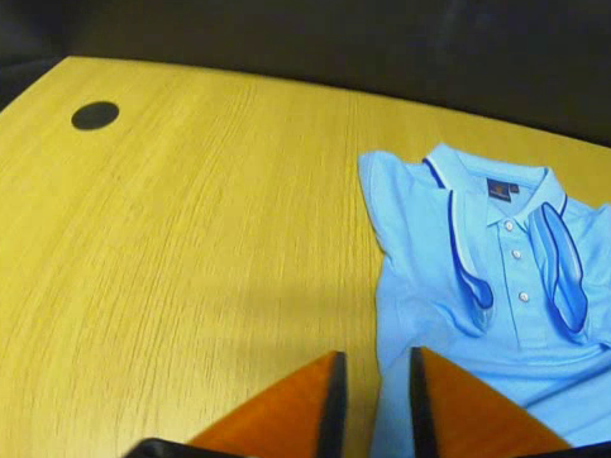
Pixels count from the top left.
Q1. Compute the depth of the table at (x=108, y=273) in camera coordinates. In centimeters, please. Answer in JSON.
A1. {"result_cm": 27}

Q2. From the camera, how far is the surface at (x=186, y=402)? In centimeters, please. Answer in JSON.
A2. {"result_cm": 22}

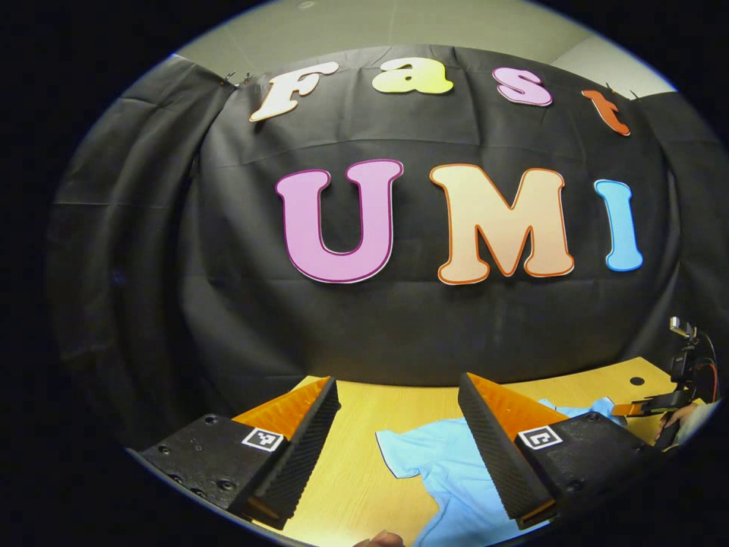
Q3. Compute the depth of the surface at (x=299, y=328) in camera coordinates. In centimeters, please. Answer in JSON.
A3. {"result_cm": 58}

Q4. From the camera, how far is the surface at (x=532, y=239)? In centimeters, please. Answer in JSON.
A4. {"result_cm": 42}

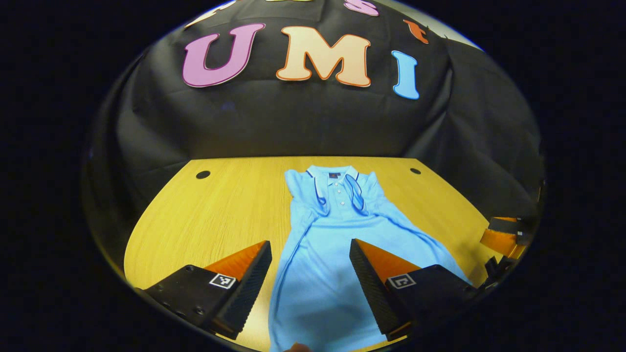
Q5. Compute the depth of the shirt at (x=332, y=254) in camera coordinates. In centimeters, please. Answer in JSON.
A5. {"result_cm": 24}

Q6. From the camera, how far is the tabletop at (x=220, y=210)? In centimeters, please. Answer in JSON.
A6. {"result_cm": 31}

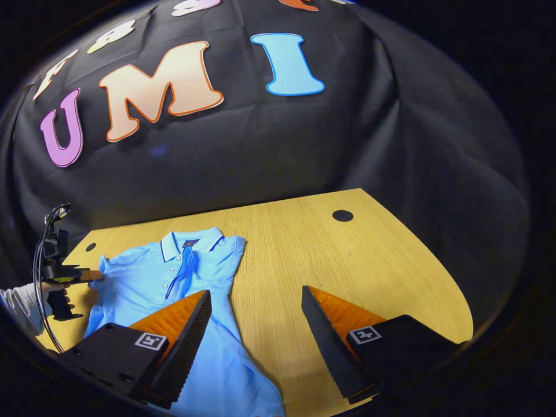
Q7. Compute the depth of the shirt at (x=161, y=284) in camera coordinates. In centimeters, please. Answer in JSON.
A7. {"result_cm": 28}

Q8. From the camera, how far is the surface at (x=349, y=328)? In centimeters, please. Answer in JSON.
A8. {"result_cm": 8}

